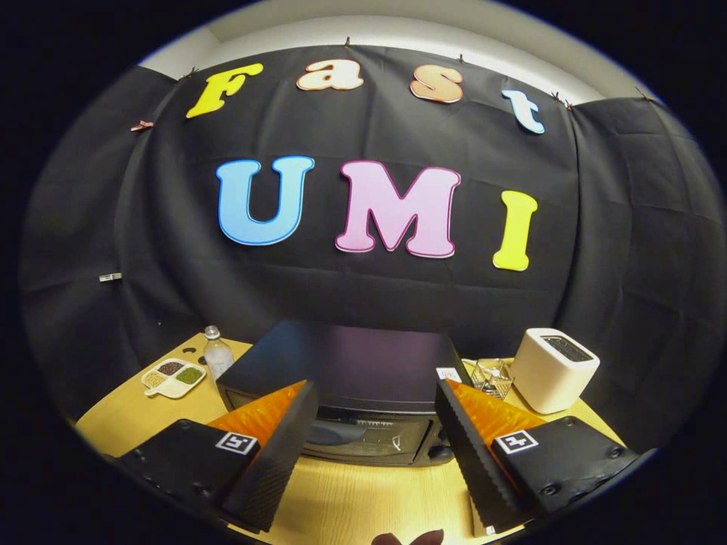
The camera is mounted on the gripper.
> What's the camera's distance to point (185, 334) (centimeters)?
72.7 cm.
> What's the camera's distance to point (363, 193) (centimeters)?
67.8 cm.
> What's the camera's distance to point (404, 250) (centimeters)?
70.8 cm.
